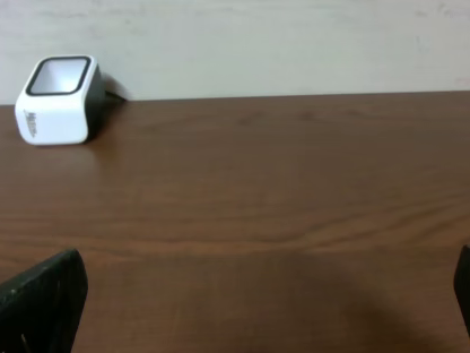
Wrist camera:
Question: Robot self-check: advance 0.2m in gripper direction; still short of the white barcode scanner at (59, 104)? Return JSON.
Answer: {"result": true}

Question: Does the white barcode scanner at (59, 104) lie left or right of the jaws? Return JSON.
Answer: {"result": "left"}

